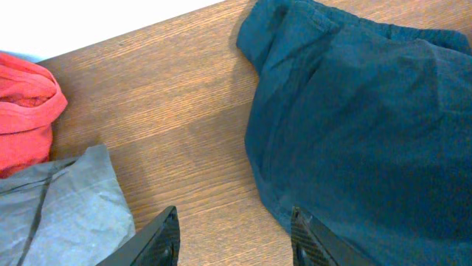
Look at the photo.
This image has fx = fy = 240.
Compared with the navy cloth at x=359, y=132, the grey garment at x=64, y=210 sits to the left in the photo.
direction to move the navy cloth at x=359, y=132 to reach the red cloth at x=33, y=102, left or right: left
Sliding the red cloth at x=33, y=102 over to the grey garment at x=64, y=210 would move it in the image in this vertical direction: down.
